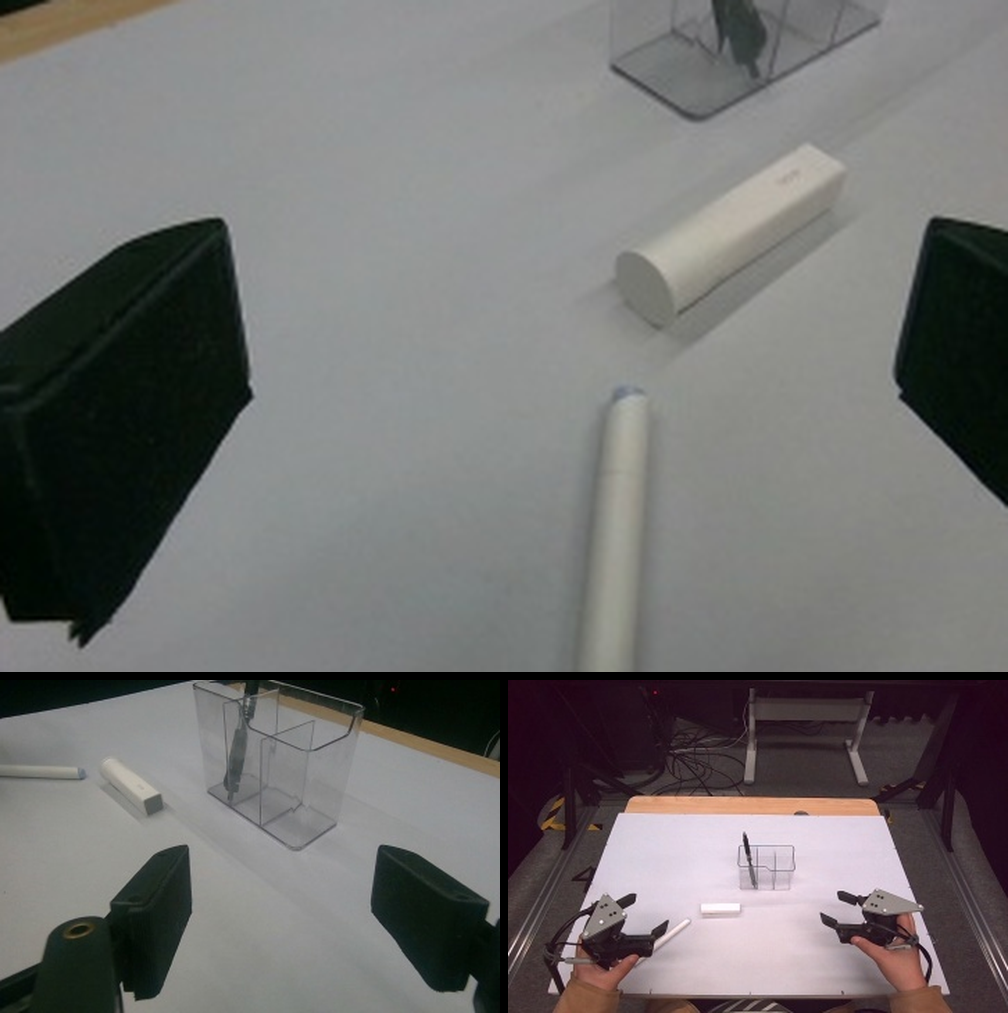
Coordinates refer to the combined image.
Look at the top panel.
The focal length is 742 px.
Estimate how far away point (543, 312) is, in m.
0.252
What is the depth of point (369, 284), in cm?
26.4
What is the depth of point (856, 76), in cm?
32.7
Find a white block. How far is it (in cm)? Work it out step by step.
Position in the image: (727, 230)
Edges: (714, 201), (749, 259)
Apparent size = √((749 - 714)² + (259 - 201)²) = 68 px
Real size ≈ 2.3 cm
Distance = focal length × real size / apparent size = 742 × 2.3 / 68 = 25.1 cm
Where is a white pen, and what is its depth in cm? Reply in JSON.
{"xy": [614, 541], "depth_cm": 18.7}
